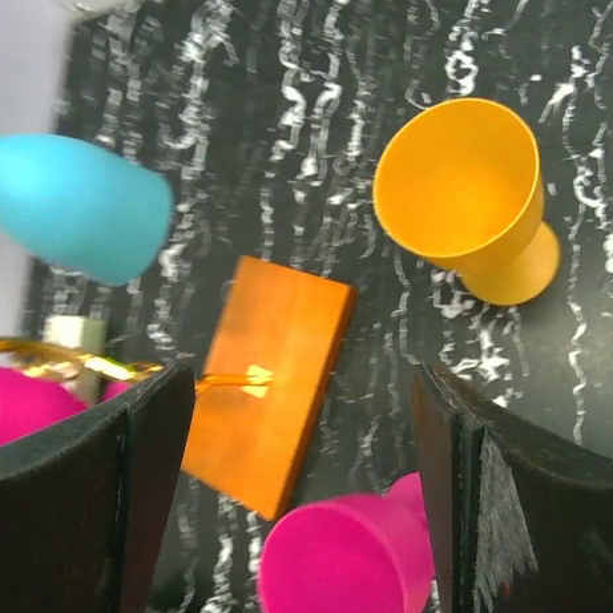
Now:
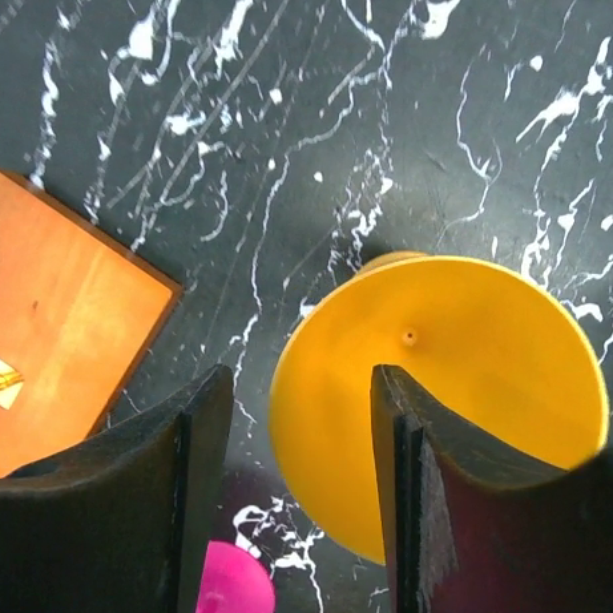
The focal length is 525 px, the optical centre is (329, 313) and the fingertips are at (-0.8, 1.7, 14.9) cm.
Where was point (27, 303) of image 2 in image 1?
[267, 324]
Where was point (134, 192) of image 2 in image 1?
[317, 245]
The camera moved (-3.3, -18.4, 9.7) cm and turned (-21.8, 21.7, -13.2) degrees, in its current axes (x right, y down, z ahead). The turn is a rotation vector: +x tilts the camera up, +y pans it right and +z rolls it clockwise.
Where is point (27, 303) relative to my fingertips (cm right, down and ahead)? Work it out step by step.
In image 1: (267, 324)
Lens distortion: small
With the camera's turn undone = (267, 324) rotated by (21.8, -21.7, 13.2) degrees = (55, 57)
Disparity in y = 57 - 303 = -246 px
Pixels from centre = 57 - 313 = -256 px
Depth = (focal length × move down - pixels from centre × move ahead) / disparity = (525 × (-18.4) - (-256) × 9.7) / (-246) = (-9660 - (-2483.2)) / (-246) = -7176.8 / (-246) = 29.2 cm
Right of the camera ≈ -17.0 cm
Down from the camera ≈ -0.5 cm
From the fingertips = (right, down, depth) - fingertips = (-17.0, -0.5, 29.2) - (-0.8, 1.7, 14.9) = (-16.2, -2.2, 14.3) cm
If I closed now, would that point be between the fingertips? no
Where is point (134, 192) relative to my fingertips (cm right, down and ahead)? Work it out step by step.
In image 1: (317, 245)
Lens distortion: small
With the camera's turn undone = (317, 245) rotated by (21.8, -21.7, 13.2) degrees = (136, -25)
Disparity in y = -25 - 192 = -217 px
Pixels from centre = -25 - 313 = -338 px
Depth = (focal length × move down - pixels from centre × move ahead) / disparity = (525 × (-18.4) - (-338) × 9.7) / (-217) = (-9660 - (-3278.6)) / (-217) = -6381.4 / (-217) = 29.4 cm
Right of the camera = (x - centre x) × depth / focal length = (134 - 329) × 29.4 / 525 = -10.9 cm
Down from the camera = (y - centre y) × depth / focal length = (192 - 313) × 29.4 / 525 = -6.8 cm
From the fingertips = (right, down, depth) - fingertips = (-10.9, -6.8, 29.4) - (-0.8, 1.7, 14.9) = (-10.1, -8.5, 14.5) cm
If I closed now, would that point be between the fingertips? no
